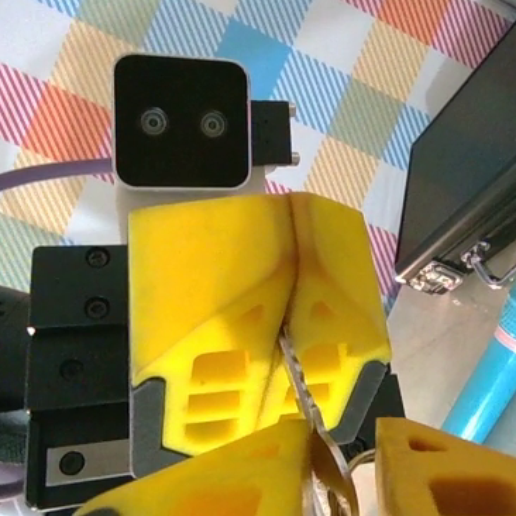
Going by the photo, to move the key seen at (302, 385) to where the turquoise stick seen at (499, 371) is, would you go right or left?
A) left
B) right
B)
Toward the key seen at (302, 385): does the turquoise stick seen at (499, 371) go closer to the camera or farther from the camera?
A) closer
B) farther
A)
